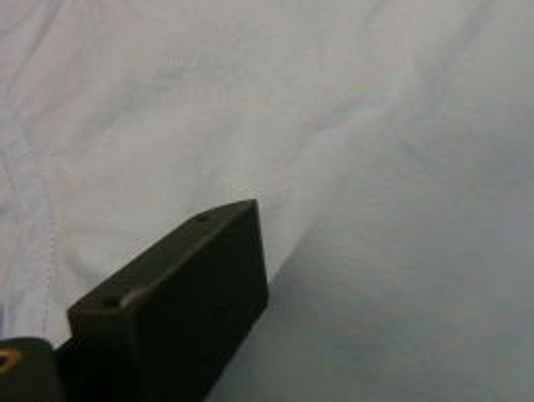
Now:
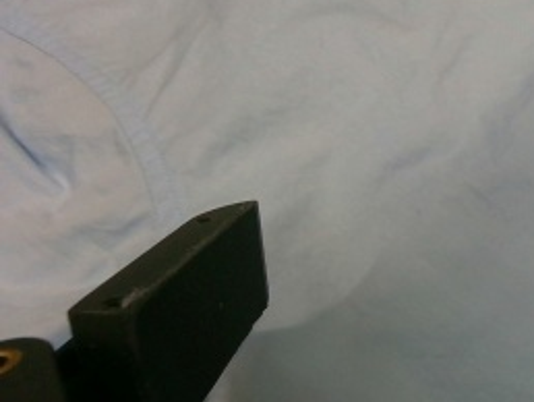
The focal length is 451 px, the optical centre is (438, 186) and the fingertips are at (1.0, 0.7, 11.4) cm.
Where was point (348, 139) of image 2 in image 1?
[259, 101]
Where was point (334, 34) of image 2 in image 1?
out of view
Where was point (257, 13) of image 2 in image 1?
out of view
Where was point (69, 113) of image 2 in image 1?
out of view
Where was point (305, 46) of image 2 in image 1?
out of view
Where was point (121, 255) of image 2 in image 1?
out of view
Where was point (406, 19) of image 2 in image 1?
out of view
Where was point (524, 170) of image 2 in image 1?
[467, 120]
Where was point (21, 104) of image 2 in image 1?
out of view
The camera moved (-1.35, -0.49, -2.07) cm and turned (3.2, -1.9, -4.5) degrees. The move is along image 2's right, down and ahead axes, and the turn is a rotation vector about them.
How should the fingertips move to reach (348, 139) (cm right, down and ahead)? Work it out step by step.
In image 1: (259, 101)
Lens distortion: small
With the camera's turn undone = (259, 101) rotated by (-3.2, 1.9, 4.5) degrees = (284, 115)
Disparity in x = 284 − 348 = -64 px
Pixels from centre = 284 − 438 = -154 px
Depth = (focal length × move right − pixels from centre × move ahead) / disparity = (451 × (-1.35) − (-154) × (-2.07)) / (-64) = (-608.85 − 318.78) / (-64) = -927.63 / (-64) = 14.5 cm
Right of the camera = (x − centre x) × depth / focal length = (348 − 438) × 14.5 / 451 = -2.9 cm
Down from the camera = (y − centre y) × depth / focal length = (139 − 186) × 14.5 / 451 = -1.5 cm
From the fingertips = (right, down, depth) − fingertips = (-2.9, -1.5, 14.5) − (1.0, 0.7, 11.4) = (-3.9, -2.2, 3.1) cm
Between the fingers? no
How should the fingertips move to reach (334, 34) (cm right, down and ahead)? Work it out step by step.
In image 1: out of view, so can't triangulate
Depth ≈ 16.5 cm
Right of the camera = (x − centre x) × depth / focal length = (334 − 438) × 16.5 / 451 = -3.8 cm
Down from the camera = (y − centre y) × depth / focal length = (34 − 186) × 16.5 / 451 = -5.6 cm
From the fingertips = (right, down, depth) − fingertips = (-3.8, -5.6, 16.5) − (1.0, 0.7, 11.4) = (-4.8, -6.3, 5.1) cm
Between the fingers? no
